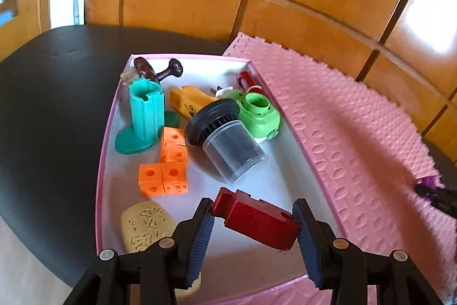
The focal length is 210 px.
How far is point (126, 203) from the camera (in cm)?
14.4
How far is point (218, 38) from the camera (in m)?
0.514
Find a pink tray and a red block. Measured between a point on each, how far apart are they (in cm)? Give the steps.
Pink tray: pixel (100, 169), depth ~ 12.8 cm
Red block: pixel (256, 222), depth ~ 10.0 cm
Offset in the image plane ~ 12.0 cm
Depth offset = 12.8 - 10.0 = 2.8 cm
Distance = sqrt(offset in the image plane**2 + depth offset**2) = sqrt(12.0**2 + 2.8**2) = 12.3 cm
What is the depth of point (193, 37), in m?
0.476
